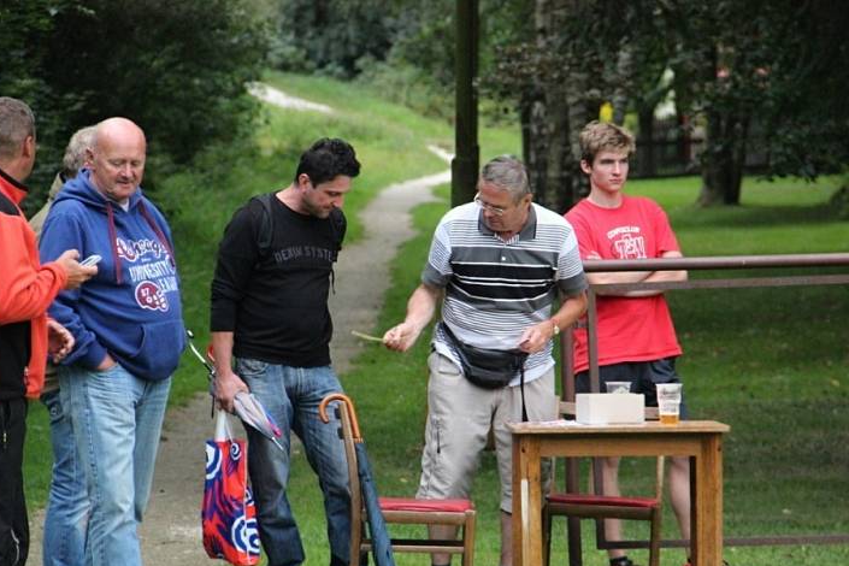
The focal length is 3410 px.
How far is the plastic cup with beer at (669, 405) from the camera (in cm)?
1421.8
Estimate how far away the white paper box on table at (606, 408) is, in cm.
1416.4
